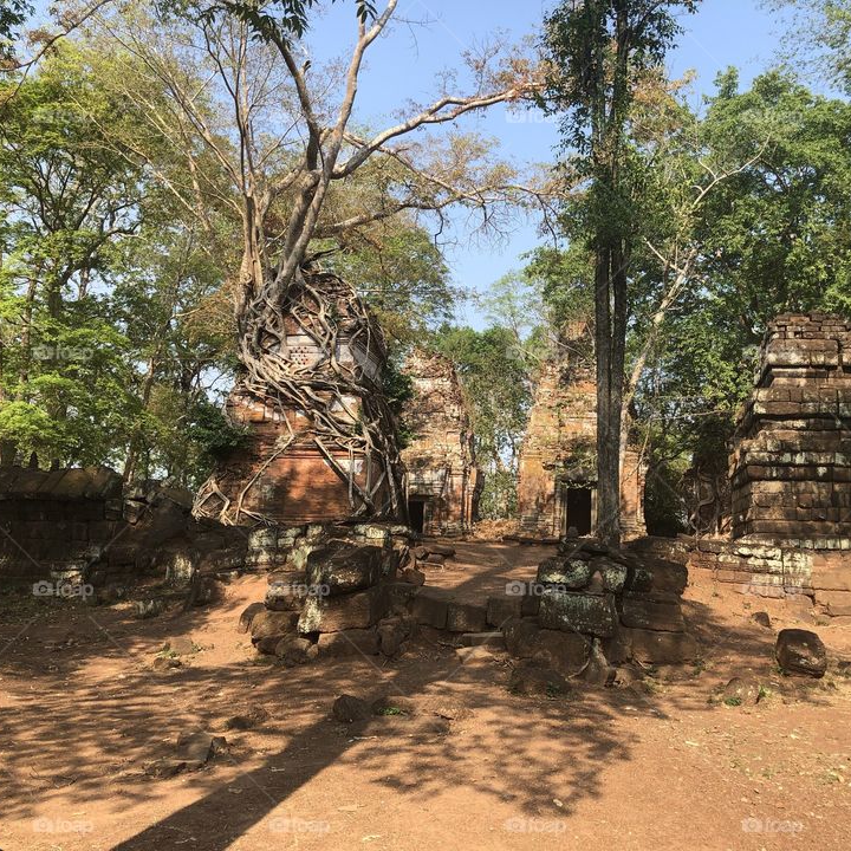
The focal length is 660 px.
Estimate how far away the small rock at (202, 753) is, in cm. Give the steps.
Endpoints: (175, 757), (227, 740)
Real size ≈ 39.3 cm
Size in the image = sqrt((227 - 175)^2 + (757 - 740)^2) = 55 px
Depth = focal length * real size / size in the image = 660 * 39.3 / 55 = 471.6 cm
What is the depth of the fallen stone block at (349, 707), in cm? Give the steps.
Endpoints: (331, 709), (371, 709)
Real size ≈ 34.0 cm
Size in the image = 371 - 331 = 40 px
Depth = focal length * real size / size in the image = 660 * 34.0 / 40 = 561.0 cm
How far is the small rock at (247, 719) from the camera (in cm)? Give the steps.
Endpoints: (226, 729), (267, 710)
Real size ≈ 37.0 cm
Size in the image = sqrt((267 - 226)^2 + (729 - 710)^2) = 45 px
Depth = focal length * real size / size in the image = 660 * 37.0 / 45 = 542.7 cm
